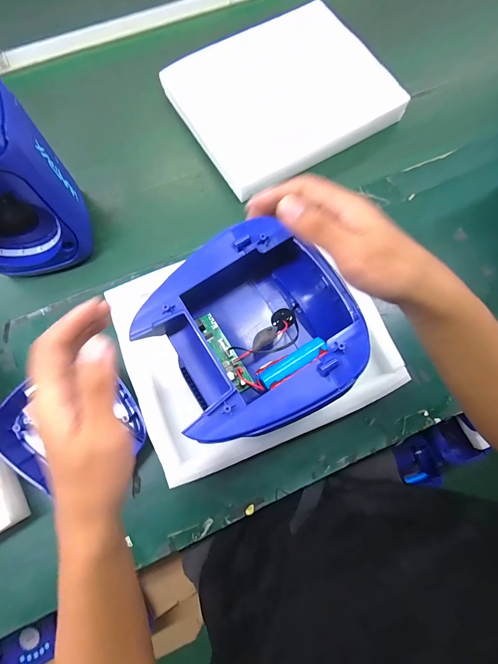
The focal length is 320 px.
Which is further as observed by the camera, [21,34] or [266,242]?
[21,34]

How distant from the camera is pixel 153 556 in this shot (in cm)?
41.6

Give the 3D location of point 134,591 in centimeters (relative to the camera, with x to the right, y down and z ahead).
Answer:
(-9.5, 21.5, 26.4)

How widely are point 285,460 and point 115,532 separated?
273mm

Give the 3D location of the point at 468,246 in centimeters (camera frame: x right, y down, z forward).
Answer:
(41.4, -16.1, 60.1)

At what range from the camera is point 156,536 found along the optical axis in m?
0.425

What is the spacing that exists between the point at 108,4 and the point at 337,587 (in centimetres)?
122.1

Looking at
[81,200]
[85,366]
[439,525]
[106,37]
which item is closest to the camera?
[85,366]

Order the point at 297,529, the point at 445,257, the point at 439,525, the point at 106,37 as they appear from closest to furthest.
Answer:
the point at 439,525, the point at 297,529, the point at 445,257, the point at 106,37

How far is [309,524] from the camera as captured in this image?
432mm

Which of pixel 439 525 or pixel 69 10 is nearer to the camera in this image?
pixel 439 525

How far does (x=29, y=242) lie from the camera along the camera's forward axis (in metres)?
0.487

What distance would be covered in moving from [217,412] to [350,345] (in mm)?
119

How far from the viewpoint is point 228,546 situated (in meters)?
0.483

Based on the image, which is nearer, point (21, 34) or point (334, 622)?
point (334, 622)

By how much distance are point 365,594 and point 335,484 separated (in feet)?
0.733

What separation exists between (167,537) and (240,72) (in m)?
0.800

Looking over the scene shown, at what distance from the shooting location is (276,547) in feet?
1.418

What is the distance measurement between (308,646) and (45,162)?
1.929ft

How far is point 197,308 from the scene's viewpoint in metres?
0.315

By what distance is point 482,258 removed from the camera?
61.5cm

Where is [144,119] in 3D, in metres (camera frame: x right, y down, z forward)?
(-0.201, -0.411, 0.614)

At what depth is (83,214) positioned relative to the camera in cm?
50.6
